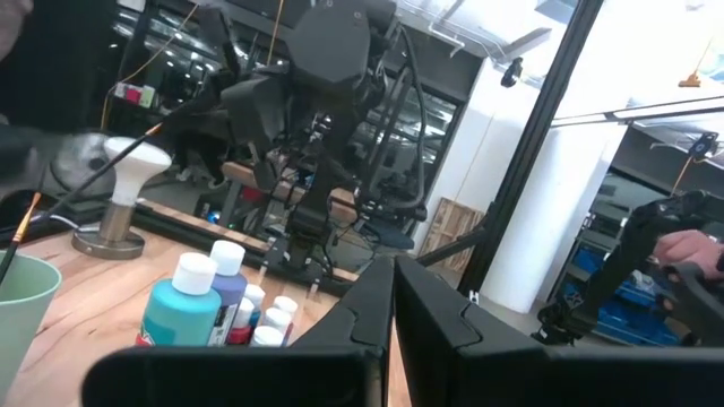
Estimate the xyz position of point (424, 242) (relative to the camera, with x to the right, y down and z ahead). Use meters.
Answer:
(0.737, 0.437, 4.486)

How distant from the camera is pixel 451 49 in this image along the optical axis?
4.245m

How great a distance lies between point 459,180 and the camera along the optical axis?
14.491 ft

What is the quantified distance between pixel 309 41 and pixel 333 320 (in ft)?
0.888

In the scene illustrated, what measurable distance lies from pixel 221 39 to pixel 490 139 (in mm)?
4354

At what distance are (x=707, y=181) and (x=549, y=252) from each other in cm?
218.9

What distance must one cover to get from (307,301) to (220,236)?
25.0 centimetres

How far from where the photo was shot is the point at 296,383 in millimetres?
35

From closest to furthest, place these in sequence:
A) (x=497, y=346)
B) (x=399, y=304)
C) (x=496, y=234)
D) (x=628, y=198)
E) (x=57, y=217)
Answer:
1. (x=497, y=346)
2. (x=399, y=304)
3. (x=57, y=217)
4. (x=496, y=234)
5. (x=628, y=198)

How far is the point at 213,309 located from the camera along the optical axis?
276 millimetres

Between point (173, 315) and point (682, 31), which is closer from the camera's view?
point (173, 315)

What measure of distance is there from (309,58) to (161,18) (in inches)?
165.84

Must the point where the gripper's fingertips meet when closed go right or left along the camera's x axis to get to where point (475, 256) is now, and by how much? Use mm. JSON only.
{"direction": "right", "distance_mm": 224}

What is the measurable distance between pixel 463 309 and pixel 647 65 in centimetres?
390.4

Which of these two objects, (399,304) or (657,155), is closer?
(399,304)

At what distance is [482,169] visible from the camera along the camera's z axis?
4.374 meters

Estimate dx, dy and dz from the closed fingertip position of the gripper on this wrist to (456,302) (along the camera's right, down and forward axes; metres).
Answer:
(0.008, 0.000, -0.036)

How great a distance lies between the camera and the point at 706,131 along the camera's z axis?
12.307ft

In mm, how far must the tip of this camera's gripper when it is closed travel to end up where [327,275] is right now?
685

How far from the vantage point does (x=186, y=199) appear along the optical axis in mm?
3504

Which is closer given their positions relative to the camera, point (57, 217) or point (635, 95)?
point (57, 217)

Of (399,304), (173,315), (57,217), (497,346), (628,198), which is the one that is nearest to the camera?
(497,346)

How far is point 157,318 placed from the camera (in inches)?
9.99

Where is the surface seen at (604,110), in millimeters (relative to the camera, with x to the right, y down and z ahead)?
(2181, -877, 3292)

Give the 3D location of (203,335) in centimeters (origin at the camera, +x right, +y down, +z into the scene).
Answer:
(-12.3, 9.8, 27.7)

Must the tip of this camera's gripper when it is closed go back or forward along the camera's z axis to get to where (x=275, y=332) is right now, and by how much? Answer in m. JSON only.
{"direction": "forward", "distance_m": 0.241}

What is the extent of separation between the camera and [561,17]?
2.685 metres
